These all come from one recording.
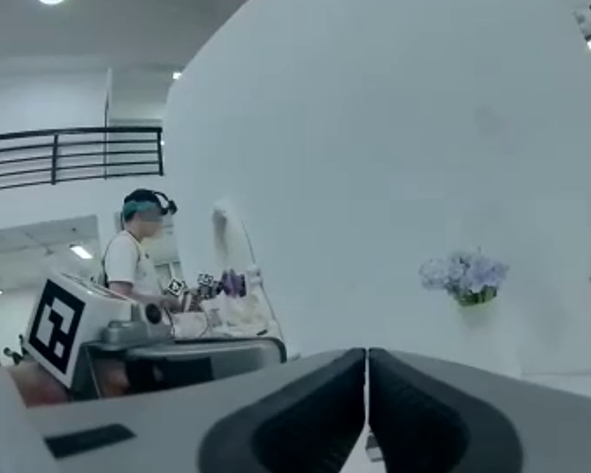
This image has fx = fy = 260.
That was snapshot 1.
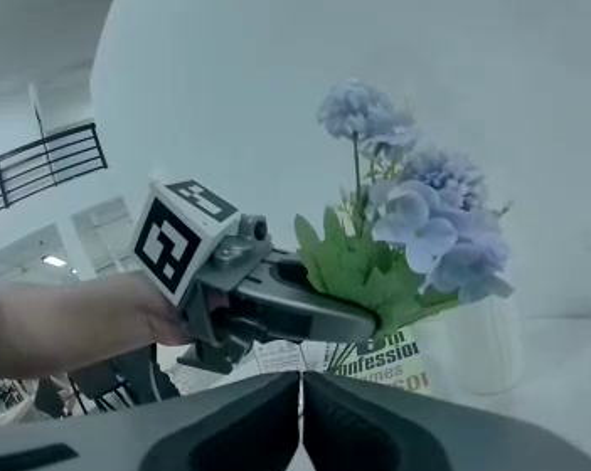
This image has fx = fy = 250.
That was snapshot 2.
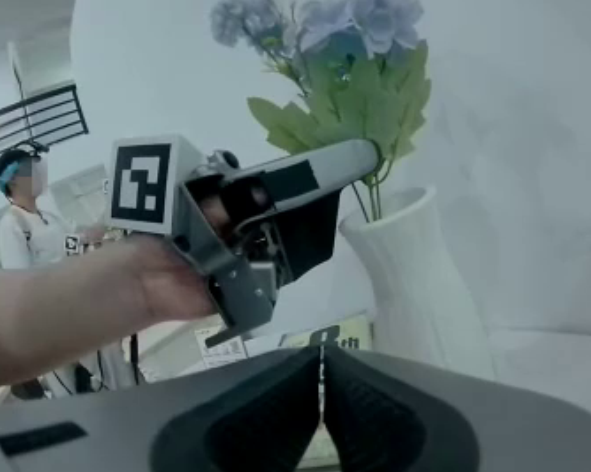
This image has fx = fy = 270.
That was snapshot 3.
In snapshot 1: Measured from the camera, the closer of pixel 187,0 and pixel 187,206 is pixel 187,206.
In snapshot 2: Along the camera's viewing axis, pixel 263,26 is 1.6 ft out.
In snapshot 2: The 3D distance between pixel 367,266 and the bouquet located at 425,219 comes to 0.2 ft.
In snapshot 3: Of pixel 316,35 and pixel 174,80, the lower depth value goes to pixel 316,35.
